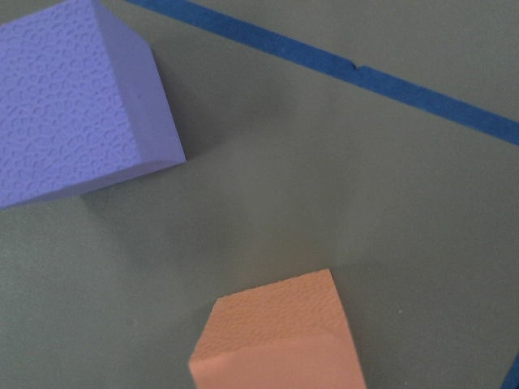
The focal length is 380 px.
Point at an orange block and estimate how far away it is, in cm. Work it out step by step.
Pixel: (280, 335)
Edge pixels: (191, 370), (348, 328)
Size in the image = √((348 − 191)² + (370 − 328)²) = 163 px
Actual size ≈ 5.8 cm
Depth = focal length × actual size / size in the image = 380 × 5.8 / 163 = 13.5 cm
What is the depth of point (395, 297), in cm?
19.0
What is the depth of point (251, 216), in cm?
19.1
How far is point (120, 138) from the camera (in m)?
0.130
